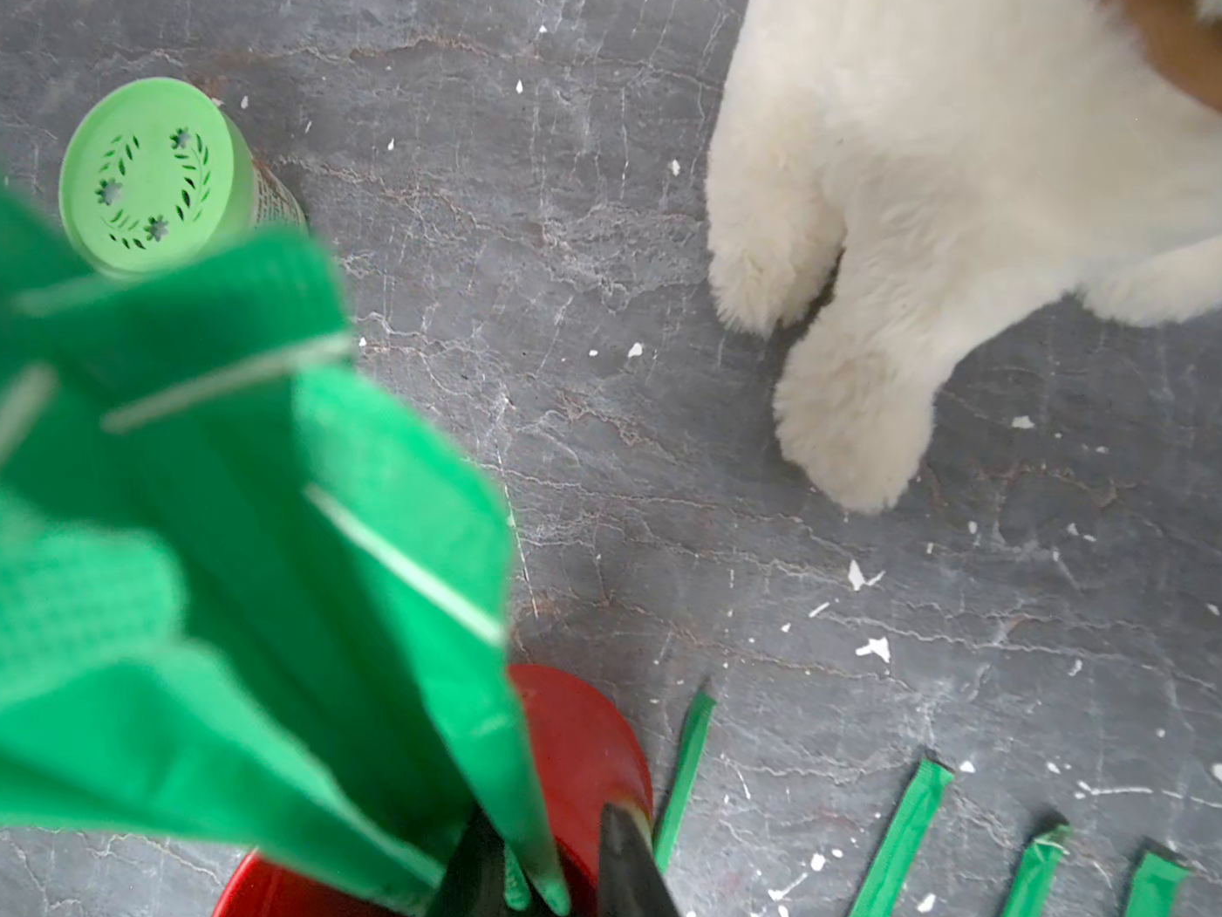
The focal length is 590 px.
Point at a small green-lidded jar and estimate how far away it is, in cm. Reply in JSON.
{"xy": [167, 188], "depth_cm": 20.1}
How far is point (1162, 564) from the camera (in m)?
0.197
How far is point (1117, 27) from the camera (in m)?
0.099
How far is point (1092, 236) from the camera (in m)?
0.118
